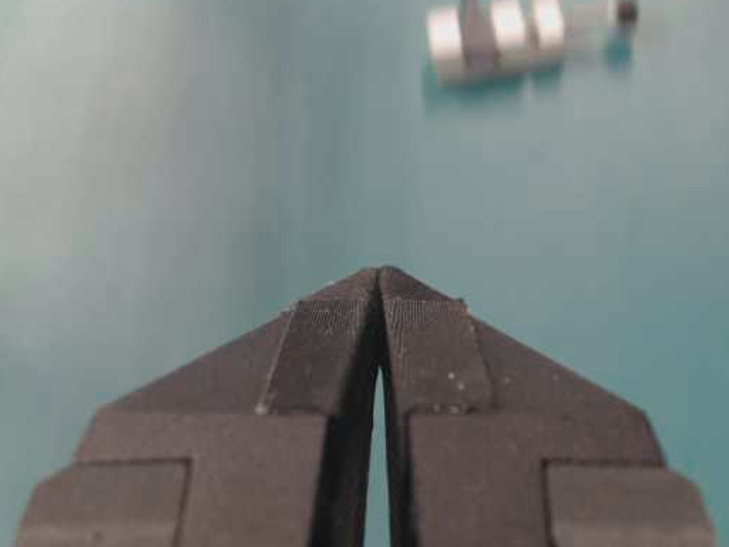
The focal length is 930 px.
Looking at this photo, what's the depth of the block located at (500, 30) in mm? Answer in a sentence.
=> The block located at (500, 30) has a depth from the camera of 447 millimetres.
Looking at this photo, what's the depth of point (521, 262) in mm? Answer in a sentence.
=> Point (521, 262) lies at roughly 404 millimetres from the camera.
Which of the two, point (104, 117) or point (436, 215), is further from the camera? Answer in a sentence.
=> Between point (436, 215) and point (104, 117), the one that lies farther from the camera is point (104, 117).
